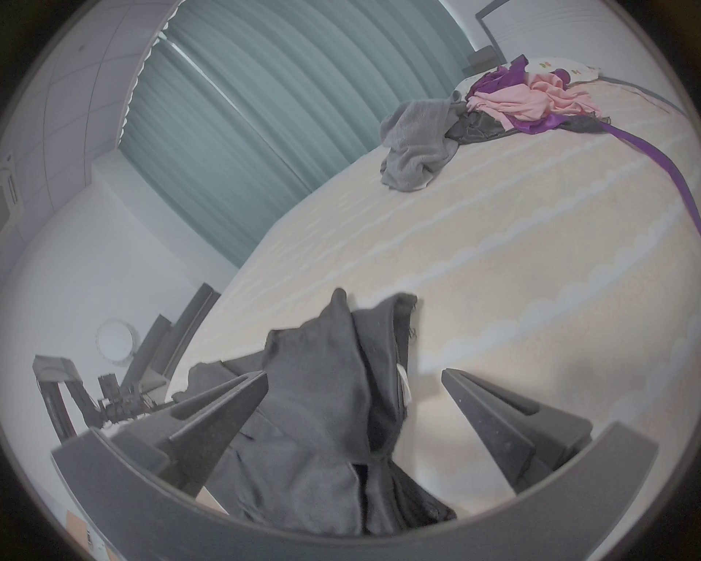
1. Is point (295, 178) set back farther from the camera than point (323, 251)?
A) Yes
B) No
A
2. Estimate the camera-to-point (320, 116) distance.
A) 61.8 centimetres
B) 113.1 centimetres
B
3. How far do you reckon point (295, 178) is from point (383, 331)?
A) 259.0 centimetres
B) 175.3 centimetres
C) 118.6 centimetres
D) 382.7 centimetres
B
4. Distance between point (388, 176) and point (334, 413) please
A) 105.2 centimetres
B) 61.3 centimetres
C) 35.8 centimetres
C
